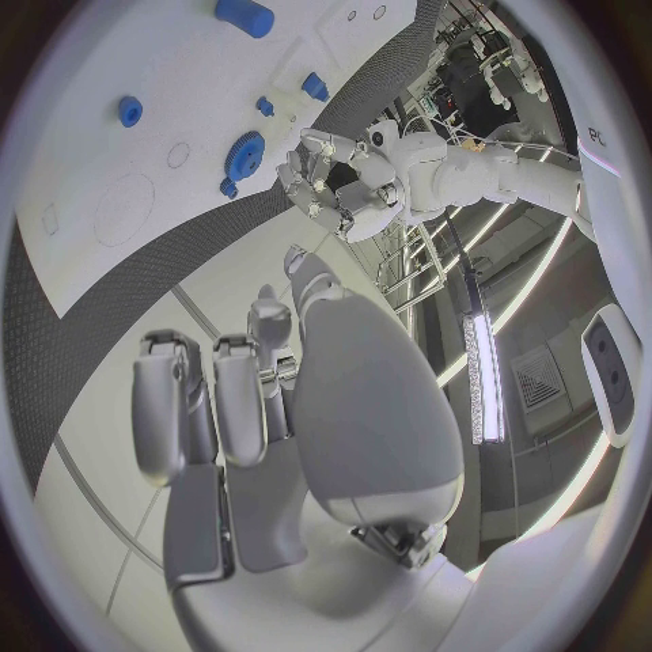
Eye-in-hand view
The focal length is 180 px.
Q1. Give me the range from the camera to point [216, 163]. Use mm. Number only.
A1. 167

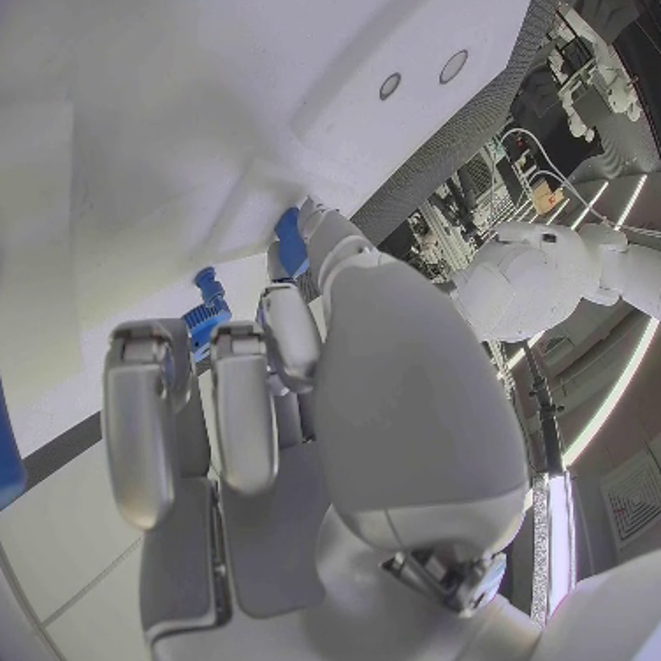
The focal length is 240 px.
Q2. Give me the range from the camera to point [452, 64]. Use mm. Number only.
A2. 89

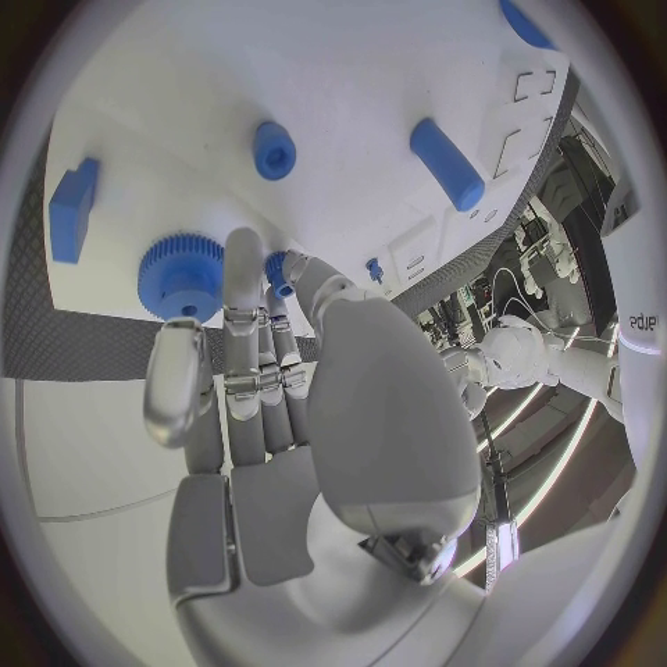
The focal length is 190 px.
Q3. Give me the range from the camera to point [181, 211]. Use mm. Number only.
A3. 66

